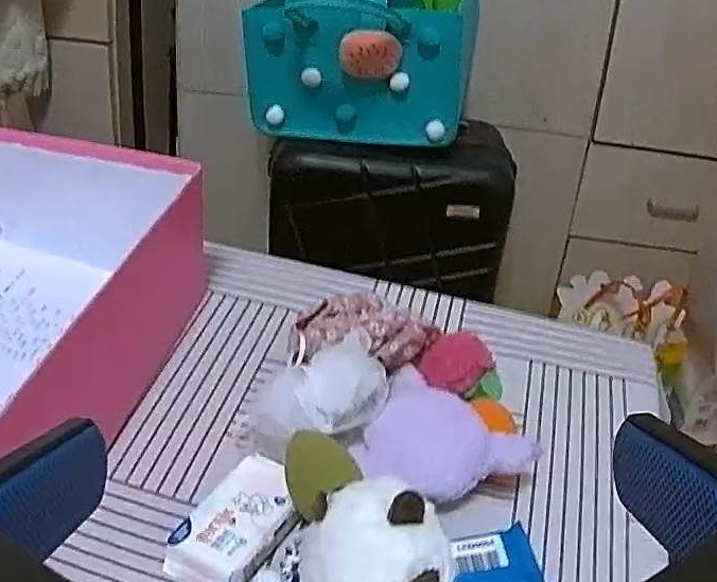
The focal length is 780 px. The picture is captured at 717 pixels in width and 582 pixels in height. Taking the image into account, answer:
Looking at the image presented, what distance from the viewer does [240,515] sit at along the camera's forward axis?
16.11 inches

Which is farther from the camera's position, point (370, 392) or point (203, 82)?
point (203, 82)

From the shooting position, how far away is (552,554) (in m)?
0.429

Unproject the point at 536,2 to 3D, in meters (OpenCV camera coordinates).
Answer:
(0.278, -0.448, 1.156)

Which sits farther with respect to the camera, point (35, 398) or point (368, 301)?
point (368, 301)

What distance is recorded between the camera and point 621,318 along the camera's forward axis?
4.451 ft

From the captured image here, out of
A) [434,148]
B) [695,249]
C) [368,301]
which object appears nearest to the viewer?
[368,301]

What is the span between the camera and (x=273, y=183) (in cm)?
113.8

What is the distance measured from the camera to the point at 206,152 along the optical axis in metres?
1.371

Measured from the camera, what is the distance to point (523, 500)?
0.462m

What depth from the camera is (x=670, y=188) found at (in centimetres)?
131.1

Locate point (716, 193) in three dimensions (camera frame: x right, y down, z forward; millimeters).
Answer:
(639, -168, 1303)

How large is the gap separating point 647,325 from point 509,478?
95.8 centimetres

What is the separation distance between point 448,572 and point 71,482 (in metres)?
0.263

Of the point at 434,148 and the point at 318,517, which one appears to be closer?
the point at 318,517

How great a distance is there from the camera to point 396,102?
3.539ft

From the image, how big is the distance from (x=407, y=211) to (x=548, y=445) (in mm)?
665

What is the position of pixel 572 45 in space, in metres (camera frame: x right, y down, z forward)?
(0.342, -0.390, 1.189)

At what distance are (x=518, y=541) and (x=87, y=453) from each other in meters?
0.337

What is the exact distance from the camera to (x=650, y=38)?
45.83 inches

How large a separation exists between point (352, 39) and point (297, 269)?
480 mm

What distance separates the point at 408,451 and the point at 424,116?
0.733 m

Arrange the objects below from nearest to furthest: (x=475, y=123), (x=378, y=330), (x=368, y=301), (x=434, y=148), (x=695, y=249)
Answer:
(x=378, y=330) → (x=368, y=301) → (x=434, y=148) → (x=475, y=123) → (x=695, y=249)
